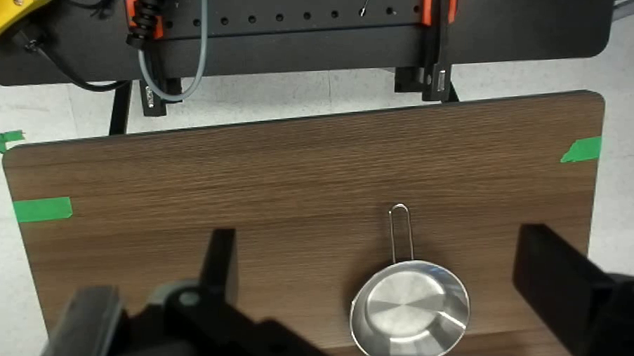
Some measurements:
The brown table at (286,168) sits 0.549 meters from the camera.
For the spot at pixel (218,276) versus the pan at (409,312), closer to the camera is the spot at pixel (218,276).
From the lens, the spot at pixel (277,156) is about 0.543 meters away.
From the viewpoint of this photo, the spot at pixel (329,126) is 0.539 meters away.
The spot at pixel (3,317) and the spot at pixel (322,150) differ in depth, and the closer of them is the spot at pixel (322,150).
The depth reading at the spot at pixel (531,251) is 0.157 meters.
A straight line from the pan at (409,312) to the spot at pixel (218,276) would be 0.528 meters long.
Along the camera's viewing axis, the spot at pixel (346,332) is 0.620 meters out.
